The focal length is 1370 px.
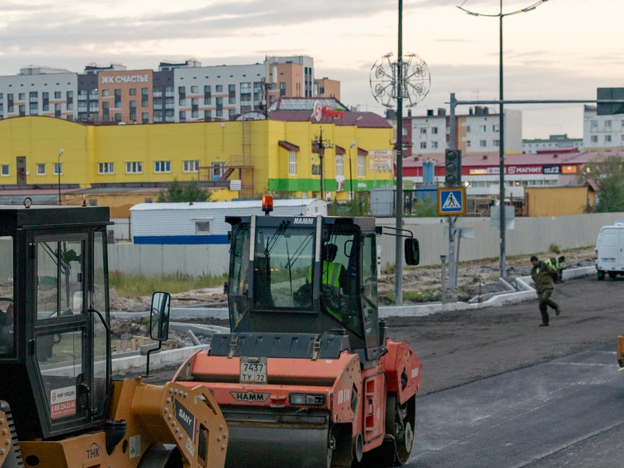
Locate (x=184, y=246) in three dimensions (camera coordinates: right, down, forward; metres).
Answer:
(-4.71, 0.44, 50.71)

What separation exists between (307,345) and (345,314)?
20.9 inches

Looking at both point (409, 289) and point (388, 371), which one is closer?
point (388, 371)

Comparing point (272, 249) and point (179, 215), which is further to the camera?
point (179, 215)

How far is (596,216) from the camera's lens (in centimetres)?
7636

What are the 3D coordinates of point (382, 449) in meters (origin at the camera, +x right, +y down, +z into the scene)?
(0.72, 2.18, 13.96)

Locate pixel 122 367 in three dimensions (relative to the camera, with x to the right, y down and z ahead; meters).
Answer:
(-3.06, 2.15, 22.01)

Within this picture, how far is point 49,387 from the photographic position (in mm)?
7350

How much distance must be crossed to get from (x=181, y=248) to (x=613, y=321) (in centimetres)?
2182

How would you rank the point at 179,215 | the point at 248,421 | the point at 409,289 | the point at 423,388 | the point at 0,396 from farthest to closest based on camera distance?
the point at 179,215 → the point at 409,289 → the point at 423,388 → the point at 248,421 → the point at 0,396

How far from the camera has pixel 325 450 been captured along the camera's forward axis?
38.8ft

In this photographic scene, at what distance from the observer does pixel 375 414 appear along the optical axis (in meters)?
13.3

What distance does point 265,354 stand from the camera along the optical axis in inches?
506

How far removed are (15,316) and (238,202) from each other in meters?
47.4

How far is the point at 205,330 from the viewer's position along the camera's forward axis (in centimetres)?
2925

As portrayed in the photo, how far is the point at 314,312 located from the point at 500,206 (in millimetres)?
29885

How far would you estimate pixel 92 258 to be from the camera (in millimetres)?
7908

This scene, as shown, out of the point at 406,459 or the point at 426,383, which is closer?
the point at 406,459

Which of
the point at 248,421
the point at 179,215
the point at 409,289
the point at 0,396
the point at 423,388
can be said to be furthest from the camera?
the point at 179,215

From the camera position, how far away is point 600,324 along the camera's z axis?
3127 cm

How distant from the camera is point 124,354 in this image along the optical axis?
22.3 m

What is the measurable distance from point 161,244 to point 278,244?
126ft

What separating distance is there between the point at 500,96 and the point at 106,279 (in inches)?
1263
